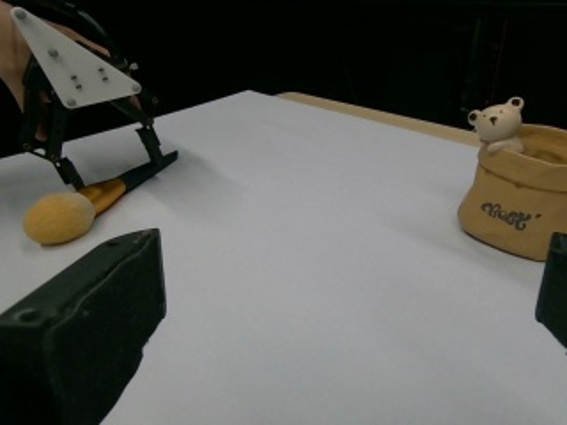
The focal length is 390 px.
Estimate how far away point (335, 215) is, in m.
0.339
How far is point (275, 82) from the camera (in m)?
1.242
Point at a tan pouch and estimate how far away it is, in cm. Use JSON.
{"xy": [527, 199], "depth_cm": 25.3}
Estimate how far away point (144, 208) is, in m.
0.369
